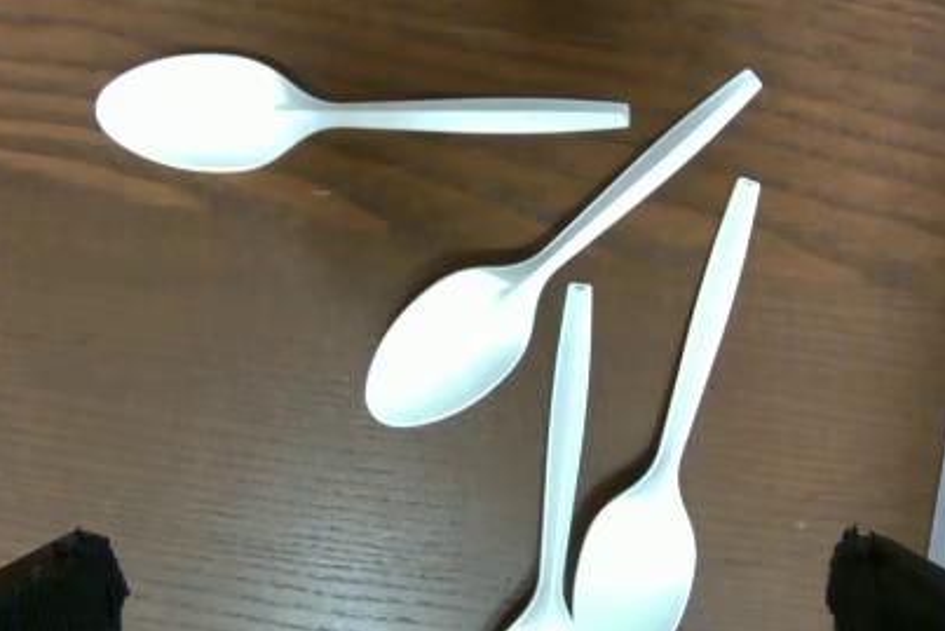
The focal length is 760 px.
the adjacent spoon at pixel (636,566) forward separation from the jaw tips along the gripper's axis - 11.3 cm
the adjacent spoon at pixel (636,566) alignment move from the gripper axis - Right 5.5 cm; down 11.1 cm
